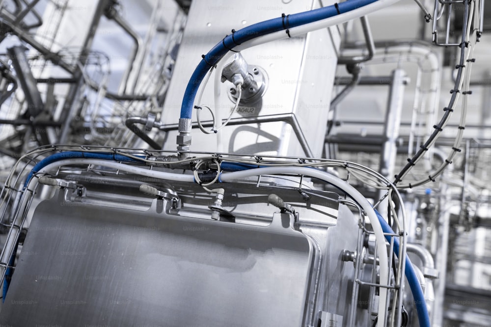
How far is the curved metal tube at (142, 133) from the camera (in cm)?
155.8
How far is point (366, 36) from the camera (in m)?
1.984
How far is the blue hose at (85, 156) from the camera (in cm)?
131.3
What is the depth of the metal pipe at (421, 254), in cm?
152.7
